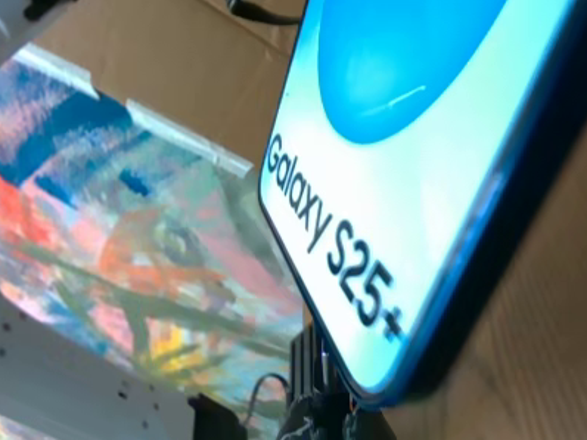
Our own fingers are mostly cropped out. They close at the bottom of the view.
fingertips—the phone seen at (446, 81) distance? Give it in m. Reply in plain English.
Straight-line range from the fingertips to the phone seen at (446, 81): 0.068 metres.
